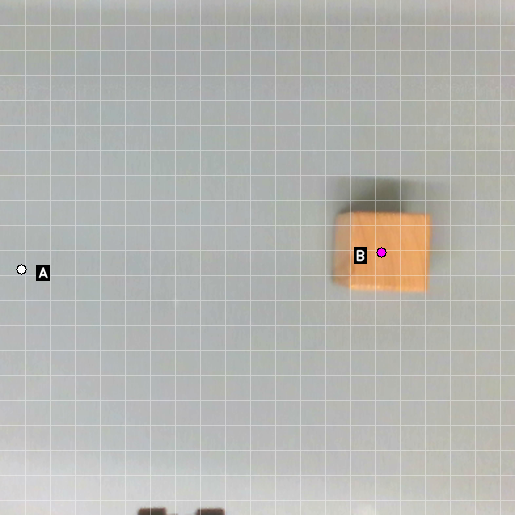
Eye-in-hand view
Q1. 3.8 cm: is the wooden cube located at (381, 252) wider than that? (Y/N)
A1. Y

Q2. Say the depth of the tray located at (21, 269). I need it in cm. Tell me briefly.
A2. That's 48.8 cm.

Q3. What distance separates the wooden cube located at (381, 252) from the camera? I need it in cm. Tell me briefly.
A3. Around 44.7 cm.

